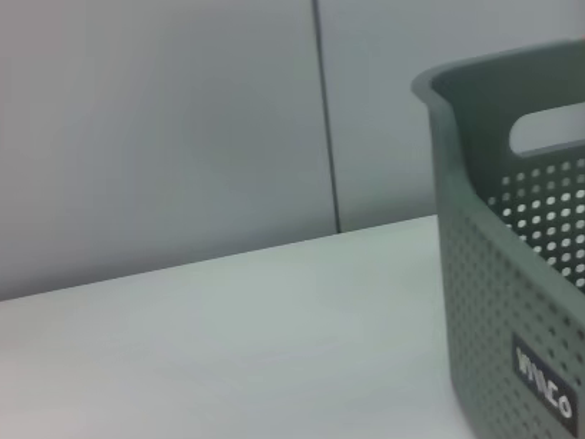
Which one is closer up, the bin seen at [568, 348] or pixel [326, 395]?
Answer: The bin seen at [568, 348].
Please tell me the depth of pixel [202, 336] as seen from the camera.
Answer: Approximately 62.4cm.
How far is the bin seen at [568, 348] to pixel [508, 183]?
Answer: Approximately 19.9cm.
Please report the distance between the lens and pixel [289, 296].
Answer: Approximately 65.8cm.
